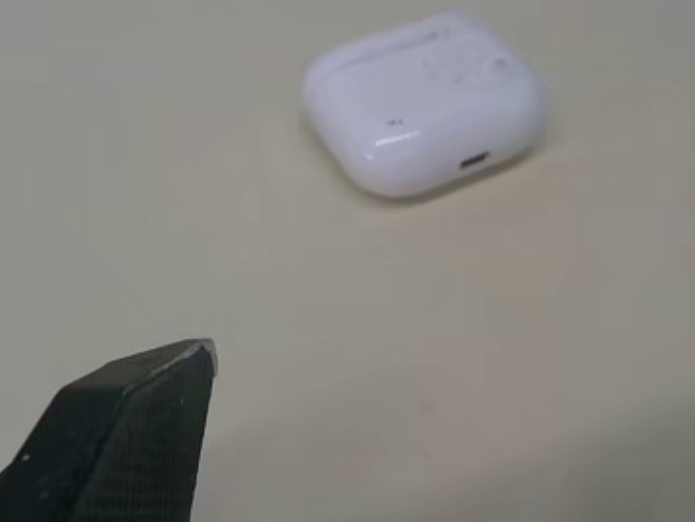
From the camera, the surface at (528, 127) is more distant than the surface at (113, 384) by 8.3cm.
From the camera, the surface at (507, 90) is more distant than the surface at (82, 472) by 9.4cm.
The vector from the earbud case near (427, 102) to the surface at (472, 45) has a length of 2.1cm.
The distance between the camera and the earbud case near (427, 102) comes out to 15.8cm.
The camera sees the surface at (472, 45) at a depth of 16.8cm.
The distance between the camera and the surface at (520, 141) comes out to 16.2cm.
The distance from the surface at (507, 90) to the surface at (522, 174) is 1.9cm.
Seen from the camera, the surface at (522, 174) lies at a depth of 16.8cm.
